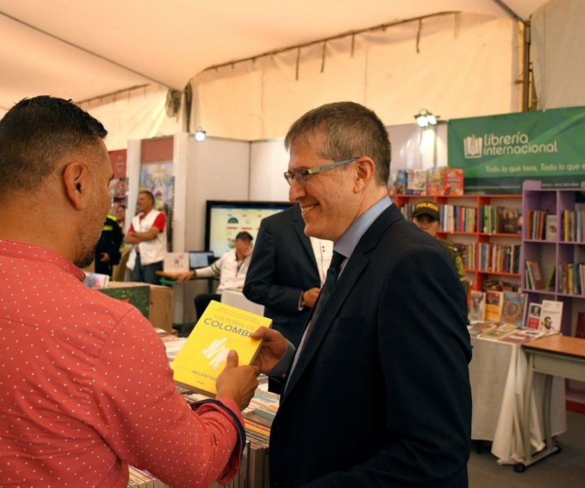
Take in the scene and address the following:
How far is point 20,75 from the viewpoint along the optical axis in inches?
437

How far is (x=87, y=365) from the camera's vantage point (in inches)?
37.5

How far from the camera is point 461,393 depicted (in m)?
1.20

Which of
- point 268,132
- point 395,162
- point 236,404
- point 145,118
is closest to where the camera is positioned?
point 236,404

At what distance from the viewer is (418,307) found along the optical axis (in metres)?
1.17

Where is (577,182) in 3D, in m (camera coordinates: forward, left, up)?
(5.91, -2.84, 0.61)

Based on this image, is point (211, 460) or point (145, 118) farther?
point (145, 118)

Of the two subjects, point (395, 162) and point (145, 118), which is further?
point (145, 118)

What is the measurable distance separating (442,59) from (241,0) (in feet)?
8.21

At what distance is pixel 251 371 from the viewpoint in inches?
59.4

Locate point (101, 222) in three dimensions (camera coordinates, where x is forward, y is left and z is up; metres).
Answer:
(1.14, 0.37, 0.04)

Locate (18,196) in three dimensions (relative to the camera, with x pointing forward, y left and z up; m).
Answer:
(1.02, 0.47, 0.08)

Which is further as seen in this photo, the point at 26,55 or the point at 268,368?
the point at 26,55

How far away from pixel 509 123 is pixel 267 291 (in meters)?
4.19

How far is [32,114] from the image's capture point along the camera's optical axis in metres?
1.07

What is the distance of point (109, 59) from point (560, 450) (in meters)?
8.48

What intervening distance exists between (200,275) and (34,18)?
14.1 ft

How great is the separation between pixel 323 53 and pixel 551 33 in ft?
11.1

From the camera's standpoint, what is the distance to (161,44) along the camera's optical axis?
8516 millimetres

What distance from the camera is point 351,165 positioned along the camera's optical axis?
143 centimetres

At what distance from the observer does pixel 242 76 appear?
9977 mm

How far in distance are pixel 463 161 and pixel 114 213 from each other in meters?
6.51

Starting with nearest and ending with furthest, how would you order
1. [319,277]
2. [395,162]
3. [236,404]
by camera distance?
[236,404], [319,277], [395,162]
